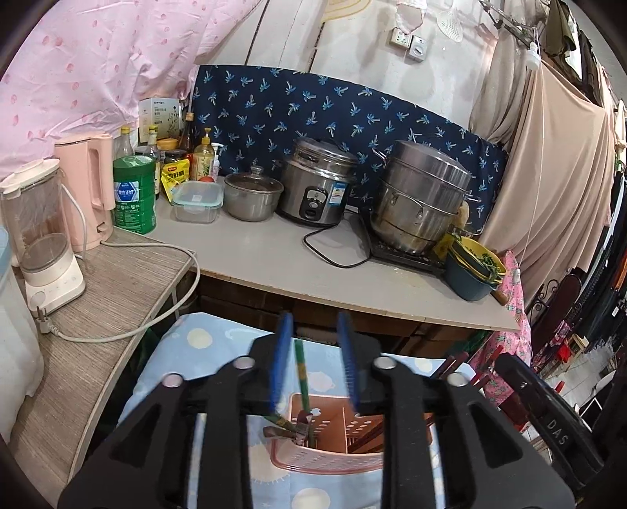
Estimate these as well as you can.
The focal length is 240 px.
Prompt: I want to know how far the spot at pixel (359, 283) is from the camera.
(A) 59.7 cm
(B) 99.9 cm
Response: A

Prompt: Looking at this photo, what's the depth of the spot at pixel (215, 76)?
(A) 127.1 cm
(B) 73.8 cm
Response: B

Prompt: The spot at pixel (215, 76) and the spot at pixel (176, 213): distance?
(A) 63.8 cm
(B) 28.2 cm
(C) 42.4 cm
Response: A

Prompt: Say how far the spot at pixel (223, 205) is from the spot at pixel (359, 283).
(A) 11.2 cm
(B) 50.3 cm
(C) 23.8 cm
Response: B

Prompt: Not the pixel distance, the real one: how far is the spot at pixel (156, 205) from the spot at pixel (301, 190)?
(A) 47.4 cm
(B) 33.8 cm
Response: A

